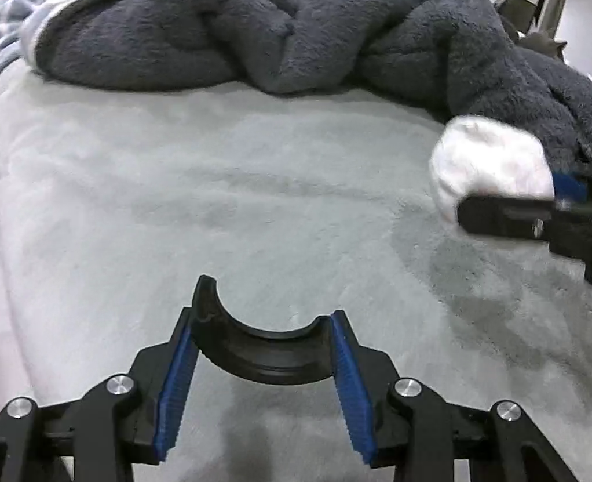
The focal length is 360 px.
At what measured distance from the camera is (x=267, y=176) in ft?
0.828

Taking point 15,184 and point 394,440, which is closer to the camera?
point 394,440

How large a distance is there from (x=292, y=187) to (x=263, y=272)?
0.248 ft

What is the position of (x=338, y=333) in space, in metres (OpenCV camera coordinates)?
(0.014, 0.029, 0.108)

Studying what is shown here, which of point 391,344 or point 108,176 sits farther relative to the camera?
point 108,176

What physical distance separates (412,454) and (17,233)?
0.916 ft

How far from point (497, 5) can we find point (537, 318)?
73.01 inches

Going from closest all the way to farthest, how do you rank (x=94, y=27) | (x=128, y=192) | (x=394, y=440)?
1. (x=394, y=440)
2. (x=128, y=192)
3. (x=94, y=27)

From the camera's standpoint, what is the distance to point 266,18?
305 millimetres

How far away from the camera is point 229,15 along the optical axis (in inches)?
11.18

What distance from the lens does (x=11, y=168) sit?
0.243 m

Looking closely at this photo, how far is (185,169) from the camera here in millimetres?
245

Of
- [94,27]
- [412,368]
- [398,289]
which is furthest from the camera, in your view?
[94,27]

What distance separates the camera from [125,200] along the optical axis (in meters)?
0.220

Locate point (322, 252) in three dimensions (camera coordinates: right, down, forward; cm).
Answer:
(1.6, 0.7, 21.5)

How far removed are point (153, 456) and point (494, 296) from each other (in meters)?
0.224

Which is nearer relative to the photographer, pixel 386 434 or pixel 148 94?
pixel 386 434

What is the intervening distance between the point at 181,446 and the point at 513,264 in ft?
0.818

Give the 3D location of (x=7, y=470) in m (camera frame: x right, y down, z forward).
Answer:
(-0.053, 0.046, 0.040)

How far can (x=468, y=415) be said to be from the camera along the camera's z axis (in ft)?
0.244

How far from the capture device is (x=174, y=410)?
76mm

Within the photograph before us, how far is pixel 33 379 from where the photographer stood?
164mm
